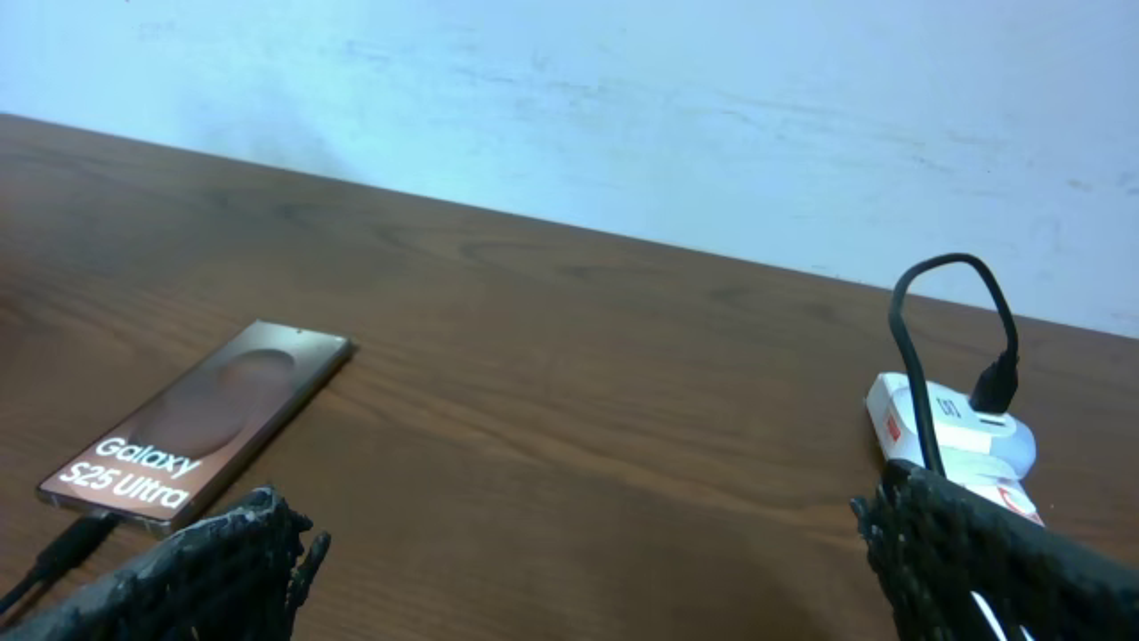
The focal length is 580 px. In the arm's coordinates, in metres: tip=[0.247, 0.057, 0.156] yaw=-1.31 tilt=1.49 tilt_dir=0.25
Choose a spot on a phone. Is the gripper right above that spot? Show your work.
Phone: pixel (148, 474)
Going straight down, the gripper lands: below the picture
Error right in the picture ~ -0.190 m
Error up in the picture ~ 0.142 m
Picture right, in the arm's axes = (cos(yaw), sin(yaw)) = (cos(-1.31), sin(-1.31)) = (0.258, -0.966)
Picture up, in the arm's axes = (-sin(yaw), cos(yaw)) = (0.966, 0.258)
Move = error right * picture right + error up * picture up = -0.190 * (0.258, -0.966) + 0.142 * (0.966, 0.258) = (0.088, 0.220) m
New position = tip + move = (0.247, 0.057) + (0.088, 0.220) = (0.335, 0.277) m
Distance to move = sqrt(0.088**2 + 0.220**2) = 0.237 m
Lined up (within 0.02 m)? 0.237 >= 0.02, so no
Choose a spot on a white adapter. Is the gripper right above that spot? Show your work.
White adapter: pixel (986, 444)
Going straight down, the gripper lands: below the picture
Error right in the picture ~ 0.228 m
Error up in the picture ~ 0.159 m
Picture right, in the arm's axes = (cos(yaw), sin(yaw)) = (cos(-1.31), sin(-1.31)) = (0.258, -0.966)
Picture up, in the arm's axes = (-sin(yaw), cos(yaw)) = (0.966, 0.258)
Move = error right * picture right + error up * picture up = 0.228 * (0.258, -0.966) + 0.159 * (0.966, 0.258) = (0.212, -0.179) m
New position = tip + move = (0.247, 0.057) + (0.212, -0.179) = (0.459, -0.122) m
Distance to move = sqrt(0.212**2 + (-0.179)**2) = 0.277 m
Lined up (within 0.02 m)? 0.277 >= 0.02, so no
